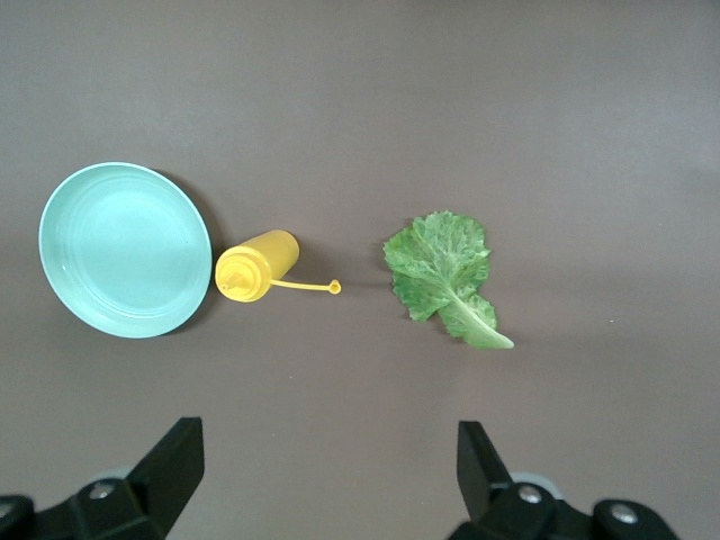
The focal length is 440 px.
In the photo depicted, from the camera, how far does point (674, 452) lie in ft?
1.722

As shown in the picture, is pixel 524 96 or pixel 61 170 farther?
pixel 61 170

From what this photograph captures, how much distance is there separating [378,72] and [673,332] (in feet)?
1.445

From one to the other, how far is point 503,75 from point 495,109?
0.034 m

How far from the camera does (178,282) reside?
50.7 cm

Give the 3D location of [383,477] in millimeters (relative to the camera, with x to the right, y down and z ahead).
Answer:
(26, 263, 554)

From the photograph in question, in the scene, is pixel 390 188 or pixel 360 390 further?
pixel 360 390

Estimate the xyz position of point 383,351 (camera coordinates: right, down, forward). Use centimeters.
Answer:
(2.4, 9.5, 51.8)

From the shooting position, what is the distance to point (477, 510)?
120 mm

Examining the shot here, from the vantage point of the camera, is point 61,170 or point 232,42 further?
point 61,170

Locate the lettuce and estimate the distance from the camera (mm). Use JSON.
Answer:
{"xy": [441, 276], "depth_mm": 474}

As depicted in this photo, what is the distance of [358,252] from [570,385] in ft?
0.977

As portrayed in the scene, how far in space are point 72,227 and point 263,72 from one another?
28.2cm

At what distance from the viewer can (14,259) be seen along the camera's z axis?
0.520 metres

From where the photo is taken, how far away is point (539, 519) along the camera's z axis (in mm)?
95

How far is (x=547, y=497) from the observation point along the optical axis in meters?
0.102

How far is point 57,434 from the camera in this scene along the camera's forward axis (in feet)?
1.859

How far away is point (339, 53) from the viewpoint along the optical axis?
1.482 feet
